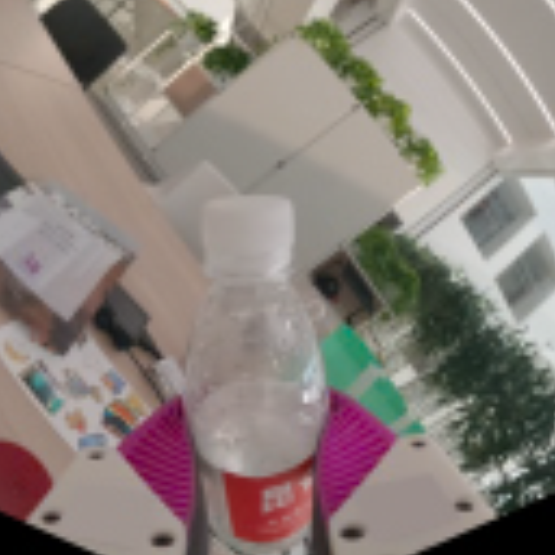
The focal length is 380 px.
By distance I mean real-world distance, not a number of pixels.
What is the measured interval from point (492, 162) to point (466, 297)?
478.7 centimetres

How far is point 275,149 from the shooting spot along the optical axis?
2640 millimetres

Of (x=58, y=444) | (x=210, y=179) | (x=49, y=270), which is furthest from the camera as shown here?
(x=210, y=179)

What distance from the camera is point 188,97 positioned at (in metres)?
2.688

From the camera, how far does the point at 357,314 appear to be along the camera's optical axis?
10.130 ft

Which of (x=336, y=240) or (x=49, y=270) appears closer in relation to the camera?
(x=49, y=270)

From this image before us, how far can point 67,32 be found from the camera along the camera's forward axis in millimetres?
1079

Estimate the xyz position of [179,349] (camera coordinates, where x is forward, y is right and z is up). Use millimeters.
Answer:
(619, -163, -123)

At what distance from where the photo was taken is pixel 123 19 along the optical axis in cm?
336.4

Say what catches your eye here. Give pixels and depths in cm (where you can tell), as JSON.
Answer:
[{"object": "clear plastic water bottle", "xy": [253, 401]}, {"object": "brown cardboard box", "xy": [58, 257], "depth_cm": 43.7}]

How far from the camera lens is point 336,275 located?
3011 millimetres

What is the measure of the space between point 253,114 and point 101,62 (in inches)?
60.79

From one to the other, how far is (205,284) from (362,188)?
2.044 meters

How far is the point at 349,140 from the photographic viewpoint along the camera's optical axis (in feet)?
8.441

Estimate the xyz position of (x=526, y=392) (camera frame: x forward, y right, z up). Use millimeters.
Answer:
(2283, 1875, -911)

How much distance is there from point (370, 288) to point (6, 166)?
8.530 feet

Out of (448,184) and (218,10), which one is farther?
(448,184)

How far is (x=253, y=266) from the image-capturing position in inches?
4.10
